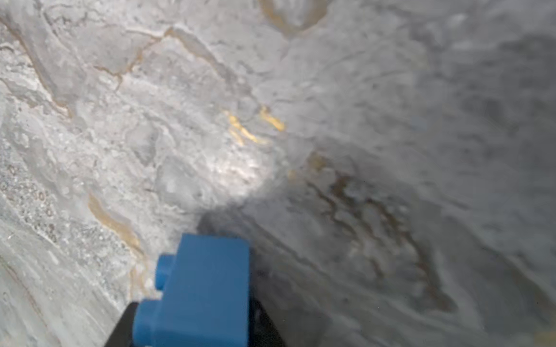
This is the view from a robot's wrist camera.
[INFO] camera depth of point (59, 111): 10 cm
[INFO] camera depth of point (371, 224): 8 cm
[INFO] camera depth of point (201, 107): 8 cm
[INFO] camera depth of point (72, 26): 8 cm
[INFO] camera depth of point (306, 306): 9 cm
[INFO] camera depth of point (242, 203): 9 cm
